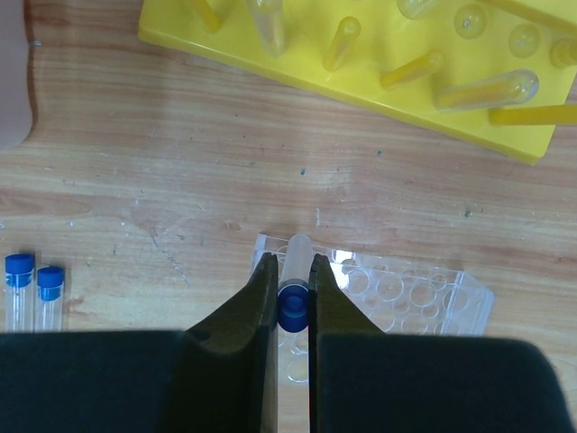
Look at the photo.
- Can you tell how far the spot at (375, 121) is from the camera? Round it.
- 22 centimeters
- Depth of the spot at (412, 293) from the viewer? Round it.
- 24 centimeters
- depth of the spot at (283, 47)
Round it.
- 19 centimeters
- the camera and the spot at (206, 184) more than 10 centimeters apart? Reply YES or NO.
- YES
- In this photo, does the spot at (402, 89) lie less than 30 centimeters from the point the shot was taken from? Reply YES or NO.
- YES
